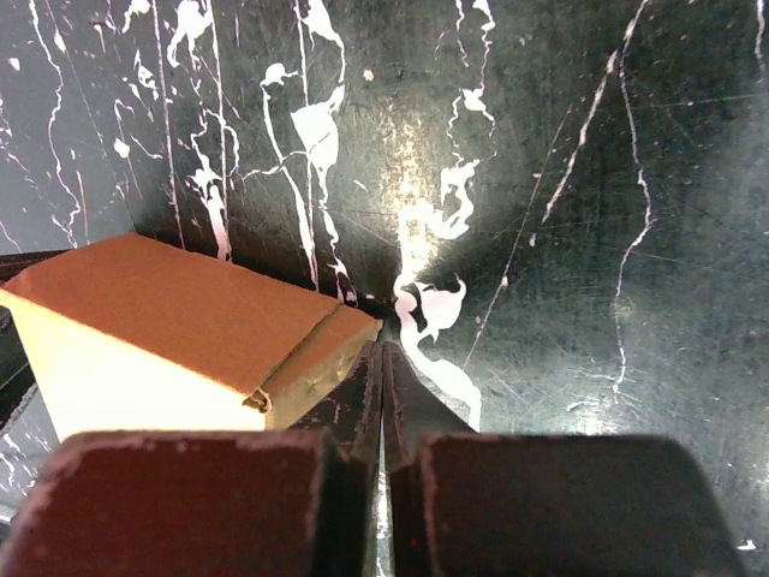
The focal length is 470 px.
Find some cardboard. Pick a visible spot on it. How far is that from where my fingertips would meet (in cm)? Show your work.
Where the fingertips would meet: pixel (383, 355), depth ~ 14.9 cm
Cardboard: pixel (145, 333), depth ~ 12.7 cm
Ahead = object depth - fingertip depth = 12.7 - 14.9 = -2.2 cm
Right of the fingertips ~ -6.4 cm
Down from the fingertips ~ -0.9 cm
Straight-line distance = sqrt(ahead**2 + right**2 + down**2) = sqrt((-2.2)**2 + (-6.4)**2 + (-0.9)**2) = 6.8 cm
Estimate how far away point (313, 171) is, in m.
0.140
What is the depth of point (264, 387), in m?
0.117
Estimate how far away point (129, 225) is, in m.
0.181
